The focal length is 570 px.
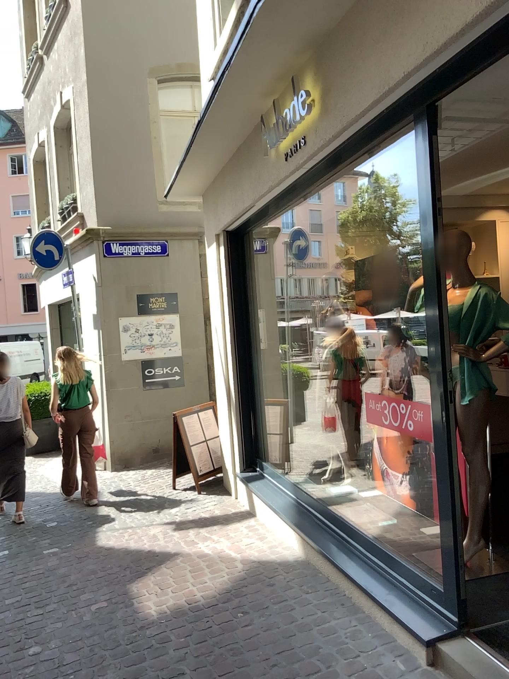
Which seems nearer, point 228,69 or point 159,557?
point 228,69

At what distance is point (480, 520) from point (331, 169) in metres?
2.05

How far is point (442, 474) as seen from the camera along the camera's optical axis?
2.37 metres

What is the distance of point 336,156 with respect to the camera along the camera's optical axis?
9.71 feet

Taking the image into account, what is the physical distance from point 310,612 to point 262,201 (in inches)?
101

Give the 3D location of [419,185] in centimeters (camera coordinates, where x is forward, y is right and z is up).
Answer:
(238, 69, 64)

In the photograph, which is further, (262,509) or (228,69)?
(262,509)

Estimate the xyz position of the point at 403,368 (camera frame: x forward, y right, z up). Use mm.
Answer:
(3467, 903, -191)

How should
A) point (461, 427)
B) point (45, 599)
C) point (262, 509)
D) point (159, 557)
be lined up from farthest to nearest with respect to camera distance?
point (262, 509)
point (159, 557)
point (45, 599)
point (461, 427)

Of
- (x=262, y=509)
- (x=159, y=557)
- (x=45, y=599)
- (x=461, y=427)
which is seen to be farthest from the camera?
(x=262, y=509)

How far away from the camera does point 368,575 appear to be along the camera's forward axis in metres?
2.91

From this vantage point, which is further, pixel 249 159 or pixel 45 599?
pixel 249 159

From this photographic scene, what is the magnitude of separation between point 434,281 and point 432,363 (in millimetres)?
347

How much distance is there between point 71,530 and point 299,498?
6.83 feet

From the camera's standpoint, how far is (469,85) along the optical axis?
7.22ft

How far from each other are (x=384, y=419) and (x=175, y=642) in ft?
4.94

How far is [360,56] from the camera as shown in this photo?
2410mm

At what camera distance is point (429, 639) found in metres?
2.33

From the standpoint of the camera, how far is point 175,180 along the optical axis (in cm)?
479

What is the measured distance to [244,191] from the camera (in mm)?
4328

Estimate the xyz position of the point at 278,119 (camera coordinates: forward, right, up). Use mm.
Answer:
(3316, 134, 1277)

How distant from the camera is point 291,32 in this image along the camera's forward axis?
2.65m

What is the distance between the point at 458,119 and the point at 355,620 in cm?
244
